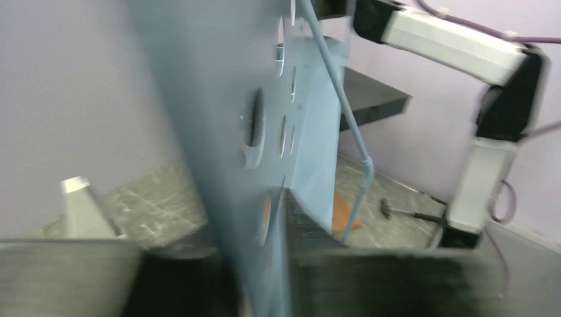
Query: Quick one: depth of pixel [78, 207]? Report lengths in cm.
Result: The camera is 48.0 centimeters from pixel [78, 207].
Query: depth from camera for pixel [448, 52]
Report lengths in cm.
Result: Pixel [448, 52] sits about 40.9 centimeters away.
Query: I want to know how far pixel [114, 165] is from the camera. Report lengths in cm.
Result: 73.0 centimeters, roughly.
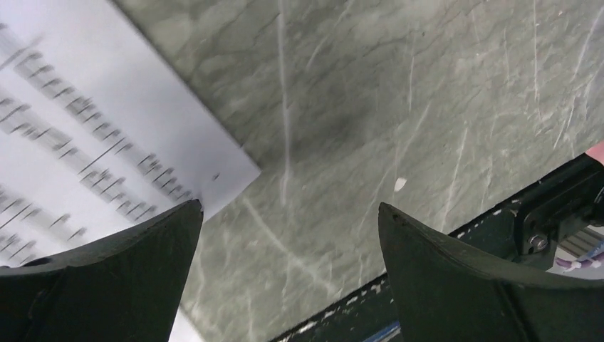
Query: Quick one: depth of pixel [68, 219]? Report lengths in cm.
Result: The camera is 14.5 centimeters from pixel [68, 219].
Query: depth from camera for pixel [216, 218]
Report lengths in cm.
Result: Pixel [216, 218] sits about 17.2 centimeters away.
Query: I want to know how far pixel [144, 17] is from the camera. Report lengths in cm.
Result: 12.2 centimeters, roughly.
